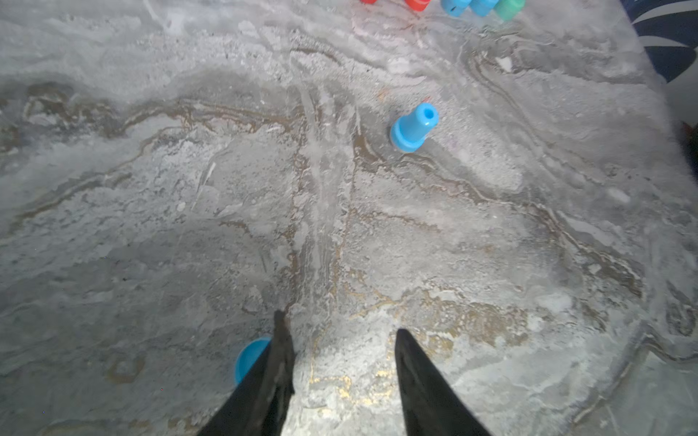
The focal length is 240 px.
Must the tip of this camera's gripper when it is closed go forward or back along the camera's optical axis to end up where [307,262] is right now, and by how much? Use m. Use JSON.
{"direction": "forward", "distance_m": 0.056}

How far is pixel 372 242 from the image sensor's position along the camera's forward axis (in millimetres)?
166

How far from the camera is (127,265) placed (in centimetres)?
12.6

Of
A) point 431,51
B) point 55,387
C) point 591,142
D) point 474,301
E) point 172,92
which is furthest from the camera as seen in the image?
point 591,142

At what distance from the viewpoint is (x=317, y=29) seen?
0.19 metres

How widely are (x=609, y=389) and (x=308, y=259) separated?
0.26 meters

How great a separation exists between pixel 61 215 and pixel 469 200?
25.3cm

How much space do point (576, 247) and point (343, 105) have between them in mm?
235

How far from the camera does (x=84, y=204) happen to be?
12.6 centimetres

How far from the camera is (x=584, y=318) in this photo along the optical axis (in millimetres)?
204

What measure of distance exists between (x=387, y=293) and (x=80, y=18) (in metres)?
0.24

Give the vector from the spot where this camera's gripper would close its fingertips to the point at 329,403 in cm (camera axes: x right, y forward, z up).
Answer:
(-0.8, 4.3, -5.5)

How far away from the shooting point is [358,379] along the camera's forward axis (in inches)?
5.73

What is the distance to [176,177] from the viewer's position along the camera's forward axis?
141 mm

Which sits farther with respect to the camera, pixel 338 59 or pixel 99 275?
pixel 338 59

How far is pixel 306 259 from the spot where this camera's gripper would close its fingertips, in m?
0.06

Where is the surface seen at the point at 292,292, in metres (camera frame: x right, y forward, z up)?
(-0.030, 0.145, -0.048)

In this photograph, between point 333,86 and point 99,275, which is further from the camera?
point 333,86

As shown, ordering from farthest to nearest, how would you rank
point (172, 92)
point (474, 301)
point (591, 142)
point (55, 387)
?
point (591, 142), point (474, 301), point (172, 92), point (55, 387)

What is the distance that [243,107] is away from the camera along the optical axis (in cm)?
16.1

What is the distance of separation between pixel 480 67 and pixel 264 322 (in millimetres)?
271

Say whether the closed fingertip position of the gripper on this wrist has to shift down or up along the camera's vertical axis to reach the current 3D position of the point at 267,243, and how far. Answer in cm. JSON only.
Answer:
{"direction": "up", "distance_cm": 2.9}

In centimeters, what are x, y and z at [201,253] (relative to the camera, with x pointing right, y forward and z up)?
(-7.9, 13.7, -2.5)

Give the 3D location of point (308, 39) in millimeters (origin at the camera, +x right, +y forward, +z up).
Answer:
(-26, 186, 118)

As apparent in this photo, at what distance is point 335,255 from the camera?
157 millimetres

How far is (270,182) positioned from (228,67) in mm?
80
